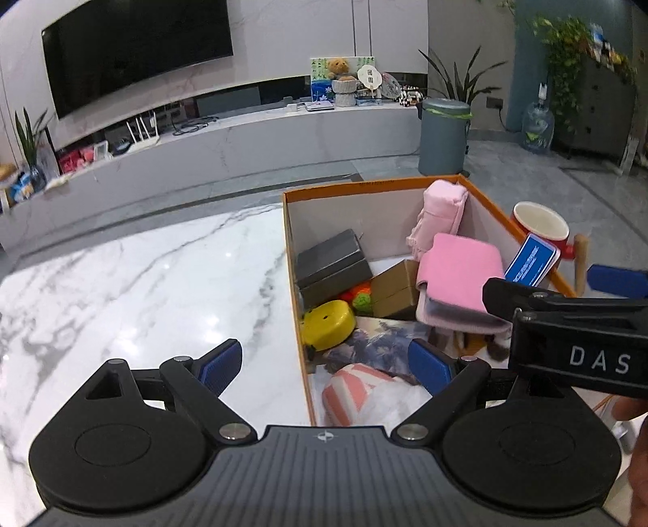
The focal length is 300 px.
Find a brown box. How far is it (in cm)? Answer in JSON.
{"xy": [395, 290], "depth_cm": 26.9}
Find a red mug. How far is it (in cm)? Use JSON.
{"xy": [541, 225], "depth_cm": 32.2}
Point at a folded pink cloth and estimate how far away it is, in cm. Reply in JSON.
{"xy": [460, 278], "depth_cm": 22.4}
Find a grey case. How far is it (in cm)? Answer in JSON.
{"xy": [332, 264], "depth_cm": 29.5}
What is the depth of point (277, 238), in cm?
45.2
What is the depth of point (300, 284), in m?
0.302
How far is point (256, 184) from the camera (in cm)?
152.4
